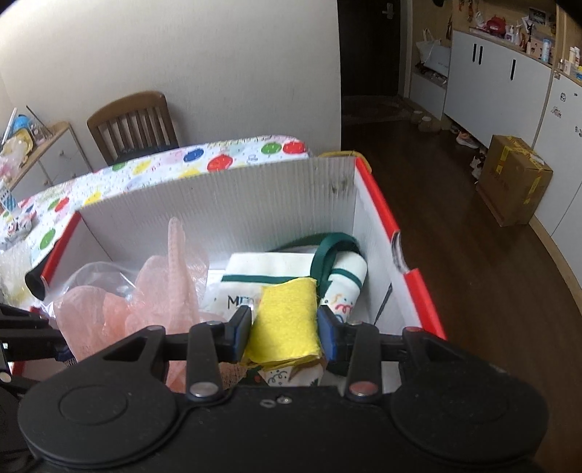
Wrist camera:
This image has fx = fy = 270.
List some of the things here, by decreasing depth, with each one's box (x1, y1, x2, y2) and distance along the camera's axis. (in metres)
1. white cabinet: [410, 72, 446, 120], 1.951 m
2. shoe: [418, 116, 435, 132], 1.921 m
3. shoe: [456, 132, 480, 149], 1.747 m
4. wooden chair: [87, 91, 179, 166], 0.992 m
5. white cardboard box: [43, 156, 445, 338], 0.238 m

